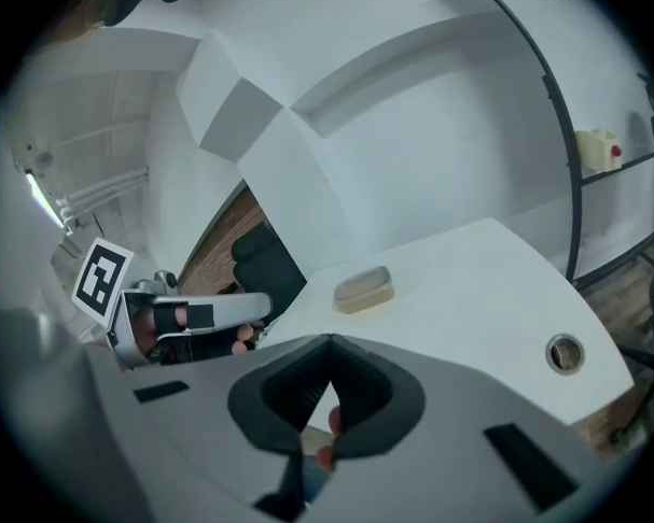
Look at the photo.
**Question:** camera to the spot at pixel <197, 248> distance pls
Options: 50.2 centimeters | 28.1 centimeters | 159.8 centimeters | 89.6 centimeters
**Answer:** 159.8 centimeters

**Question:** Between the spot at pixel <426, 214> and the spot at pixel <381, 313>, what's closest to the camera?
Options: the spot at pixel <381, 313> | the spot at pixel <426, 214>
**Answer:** the spot at pixel <381, 313>

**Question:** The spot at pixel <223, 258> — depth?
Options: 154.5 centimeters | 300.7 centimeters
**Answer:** 154.5 centimeters

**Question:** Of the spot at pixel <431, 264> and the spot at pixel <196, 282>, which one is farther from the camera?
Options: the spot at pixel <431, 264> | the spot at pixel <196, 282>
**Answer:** the spot at pixel <196, 282>

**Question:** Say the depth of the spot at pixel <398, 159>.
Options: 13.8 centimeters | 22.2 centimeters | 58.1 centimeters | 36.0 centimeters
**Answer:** 58.1 centimeters

